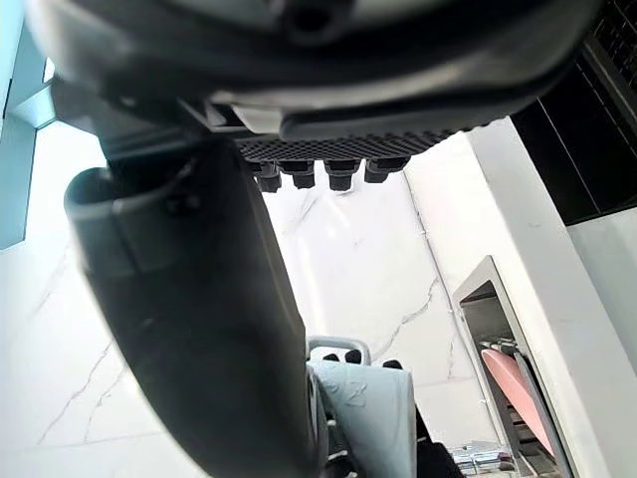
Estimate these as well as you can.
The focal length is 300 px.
(1) Quick one: depth of the spot at (218,184)?
A. 29 millimetres B. 53 millimetres C. 16 millimetres D. 9 millimetres
Solution: B. 53 millimetres
(2) depth of the cup at pixel (366,422)
A. 344 millimetres B. 165 millimetres C. 716 millimetres D. 79 millimetres
Solution: B. 165 millimetres
(3) What is the true 3D distance from the spot at (184,261) to the cup at pixel (366,422)?
A. 157 millimetres B. 100 millimetres C. 64 millimetres
Solution: A. 157 millimetres
(4) How far off is the spot at (600,455) from whoever took this picture?
A. 342 millimetres B. 190 millimetres
Solution: B. 190 millimetres
